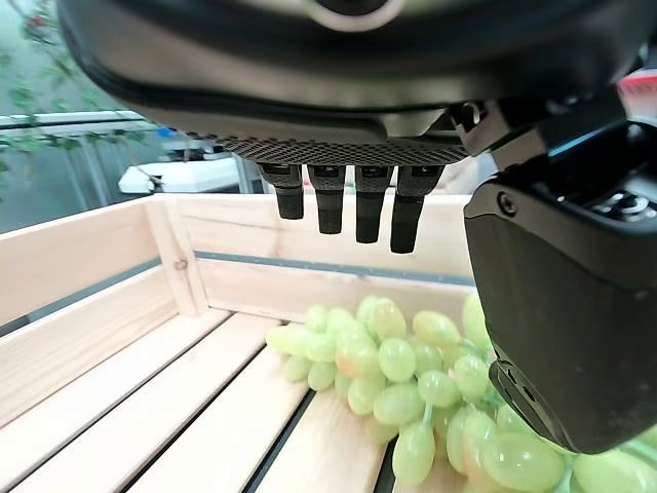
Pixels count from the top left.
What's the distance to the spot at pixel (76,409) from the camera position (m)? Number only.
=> 0.244
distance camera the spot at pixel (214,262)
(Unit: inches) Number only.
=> 13.3
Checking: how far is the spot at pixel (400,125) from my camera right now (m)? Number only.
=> 0.062
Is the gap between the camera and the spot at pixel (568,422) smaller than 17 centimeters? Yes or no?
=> yes
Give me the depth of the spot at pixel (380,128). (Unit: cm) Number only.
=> 6.1
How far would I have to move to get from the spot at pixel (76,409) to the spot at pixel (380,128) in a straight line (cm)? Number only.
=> 31.8
